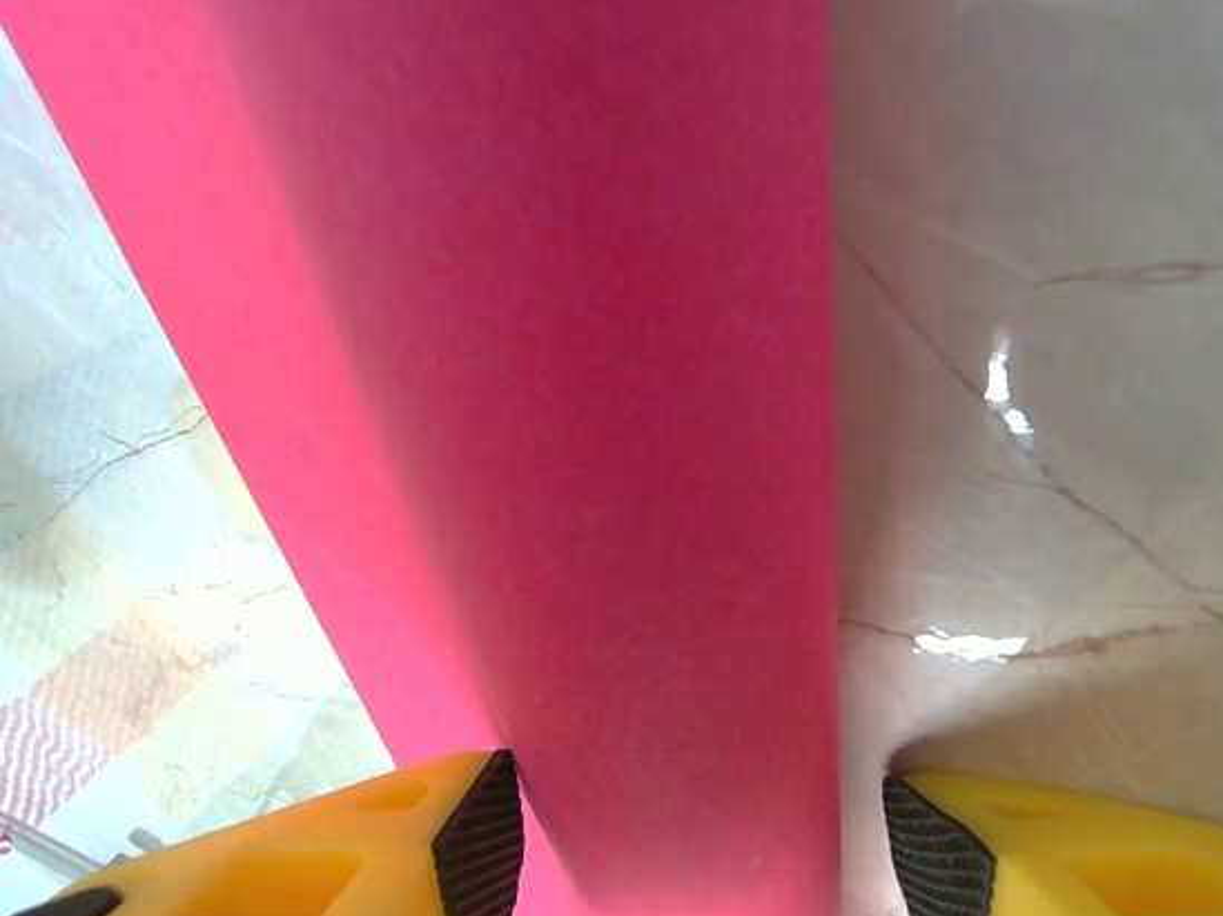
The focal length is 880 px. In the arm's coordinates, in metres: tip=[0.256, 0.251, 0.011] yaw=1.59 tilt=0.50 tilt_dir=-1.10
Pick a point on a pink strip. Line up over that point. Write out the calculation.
Pink strip: at (624, 371)
Where the gripper would land: (716, 792)
Offset right in the image: about -0.004 m
Offset up in the image: about 0.055 m
Image right, in the arm's axes = (cos(yaw), sin(yaw)) = (cos(1.59), sin(1.59)) = (-0.019, 1.000)
Image up, in the arm's axes = (-sin(yaw), cos(yaw)) = (-1.000, -0.019)
Move = offset right * image right + offset up * image up = -0.004 * (-0.019, 1.000) + 0.055 * (-1.000, -0.019) = (-0.055, -0.005) m
New position = tip + move = (0.256, 0.251) + (-0.055, -0.005) = (0.201, 0.246) m
Length of the move = sqrt((-0.055)^2 + (-0.005)^2) = 0.055 m
Lined up to begin with (within 0.02 m)? 0.055 >= 0.02, so no
